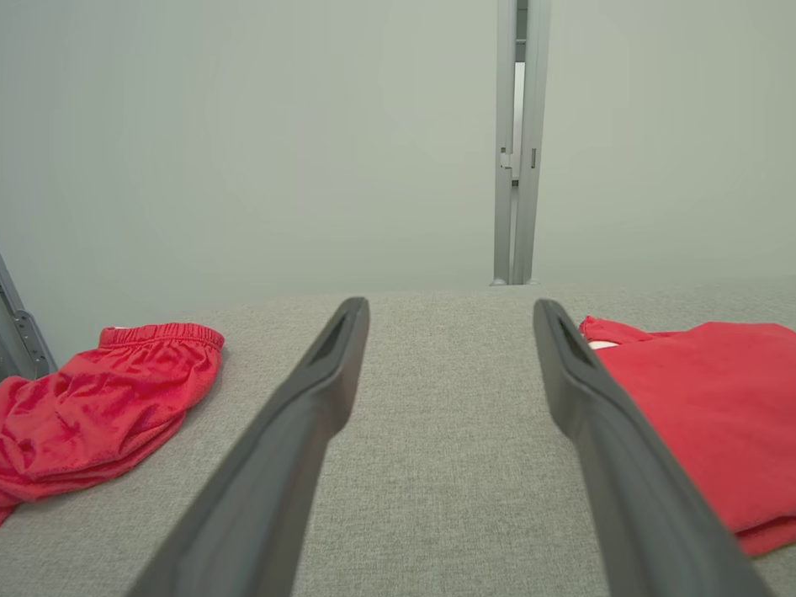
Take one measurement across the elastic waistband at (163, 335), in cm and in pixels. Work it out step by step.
Actual size ≈ 10.4 cm
Endpoints: (101, 334), (223, 337)
Size in pixels = √((223 - 101)² + (337 - 334)²) = 122 px
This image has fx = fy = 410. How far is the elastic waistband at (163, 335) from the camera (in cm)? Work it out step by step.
Distance = focal length · actual size / size in pixels = 410 · 10.4 / 122 = 35.0 cm
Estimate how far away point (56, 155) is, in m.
0.72
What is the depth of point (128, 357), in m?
0.34
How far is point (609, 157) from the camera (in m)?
0.76
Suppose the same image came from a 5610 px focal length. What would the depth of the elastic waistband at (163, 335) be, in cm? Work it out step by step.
Distance = focal length · actual size / size in pixels = 5610 · 10.4 / 122 = 478.2 cm
